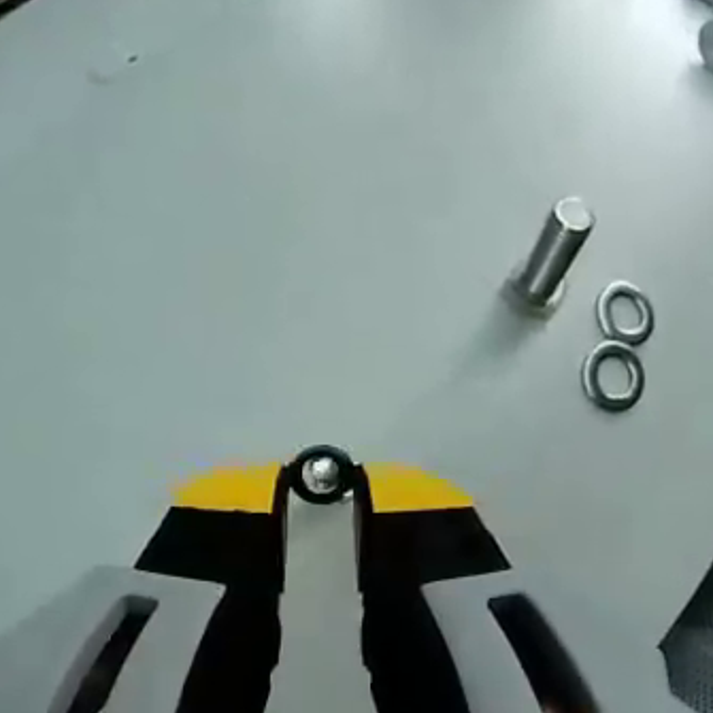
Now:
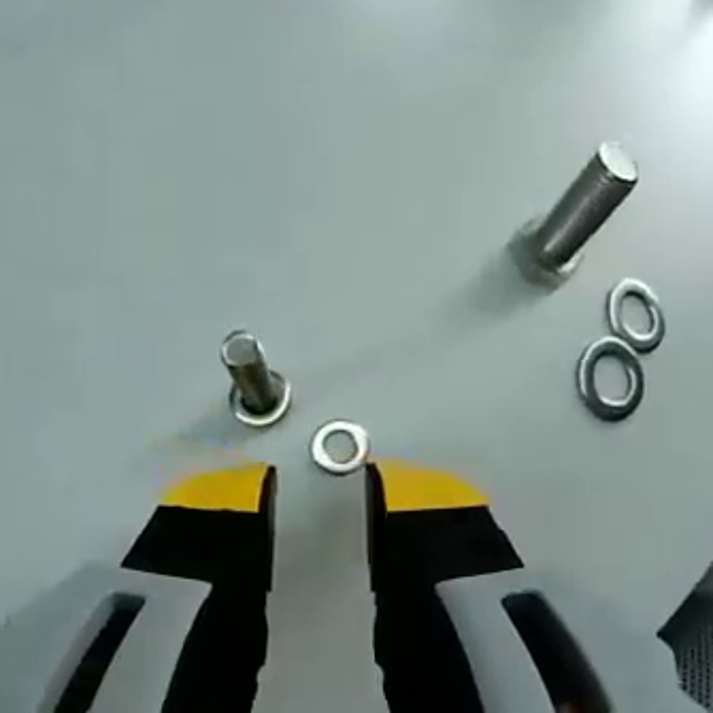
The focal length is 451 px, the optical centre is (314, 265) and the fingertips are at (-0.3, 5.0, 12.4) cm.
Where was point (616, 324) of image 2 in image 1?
[608, 328]
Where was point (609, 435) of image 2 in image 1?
[619, 425]
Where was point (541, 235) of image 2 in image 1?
[525, 279]
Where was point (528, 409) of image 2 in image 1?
[542, 424]
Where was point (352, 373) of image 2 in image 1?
[386, 435]
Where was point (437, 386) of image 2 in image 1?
[465, 427]
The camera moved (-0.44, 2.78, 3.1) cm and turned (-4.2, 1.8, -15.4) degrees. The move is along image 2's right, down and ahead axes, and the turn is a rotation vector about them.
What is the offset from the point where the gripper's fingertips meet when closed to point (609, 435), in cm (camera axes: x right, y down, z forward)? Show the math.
In image 1: (619, 425)
Lens distortion: significant, but it mostly cancels in the depth
Corrected for the turn = (619, 425) rotated by (4.2, -1.8, 15.4) degrees = (545, 456)
Disparity in x = 545 - 609 = -64 px
Pixels from centre = 545 - 314 = 231 px
Depth = (focal length · move right - pixels from centre · move ahead) / disparity = (451 · (-0.44) - 231 · 3.1) / (-64) = (-198.44 - 716.1) / (-64) = -914.54 / (-64) = 14.3 cm
Right of the camera ≈ 11.9 cm
Down from the camera ≈ 6.8 cm
Offset = (right, down, depth) - fingertips = (11.9, 6.8, 14.3) - (-0.3, 5.0, 12.4) = (12.2, 1.8, 1.9) cm
Between the fingers? no
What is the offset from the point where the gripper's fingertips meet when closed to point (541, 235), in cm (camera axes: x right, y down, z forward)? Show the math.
In image 1: (525, 279)
Lens distortion: too large to triangulate
Depth by eye ≈ 16.8 cm
Right of the camera ≈ 9.3 cm
Down from the camera ≈ -1.2 cm
Offset = (right, down, depth) - fingertips = (9.3, -1.2, 16.8) - (-0.3, 5.0, 12.4) = (9.6, -6.2, 4.4) cm
Between the fingers? no
